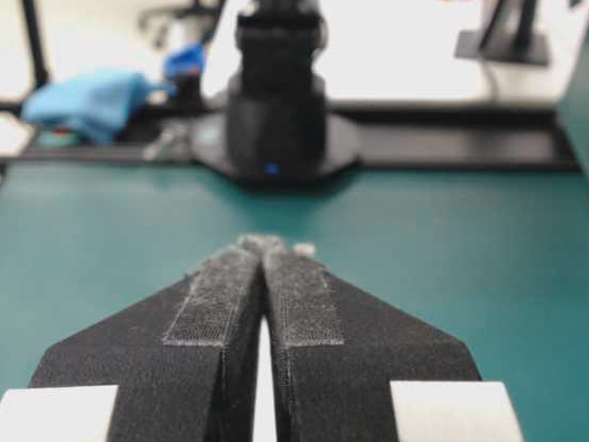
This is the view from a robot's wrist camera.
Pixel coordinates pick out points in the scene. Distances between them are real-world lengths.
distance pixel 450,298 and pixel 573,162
332 mm
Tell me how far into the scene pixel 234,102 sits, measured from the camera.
771 mm
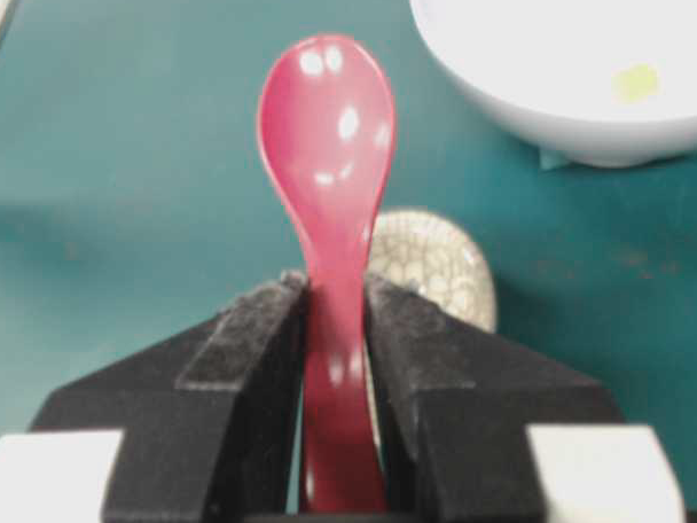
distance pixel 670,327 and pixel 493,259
66 mm
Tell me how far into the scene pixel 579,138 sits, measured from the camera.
236 mm
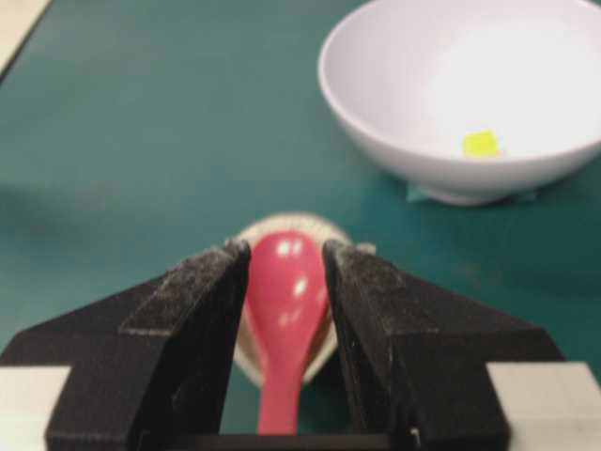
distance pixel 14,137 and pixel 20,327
166 mm
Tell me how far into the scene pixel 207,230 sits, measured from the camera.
327 mm
